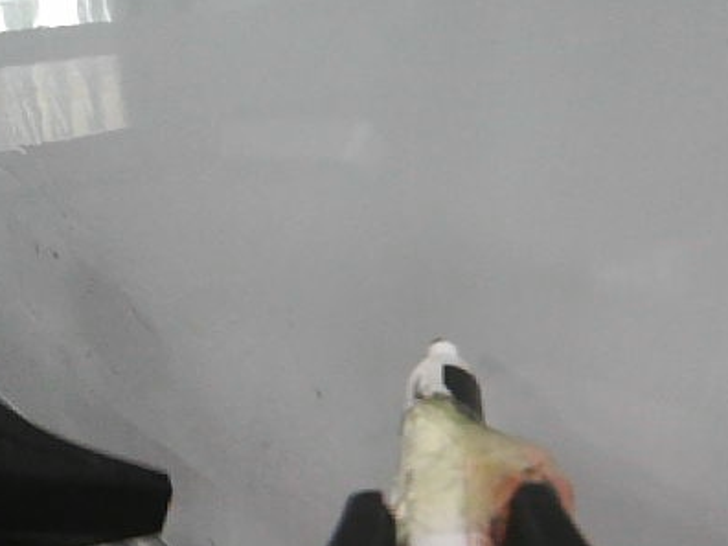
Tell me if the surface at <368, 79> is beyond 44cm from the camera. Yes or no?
no
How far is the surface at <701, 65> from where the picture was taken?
16.5cm
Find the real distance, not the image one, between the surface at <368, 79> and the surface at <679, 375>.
10.8cm
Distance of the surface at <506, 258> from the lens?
21.2cm
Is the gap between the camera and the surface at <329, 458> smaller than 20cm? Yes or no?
no
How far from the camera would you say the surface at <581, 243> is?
19.5cm
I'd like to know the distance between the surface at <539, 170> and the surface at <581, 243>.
1.9cm
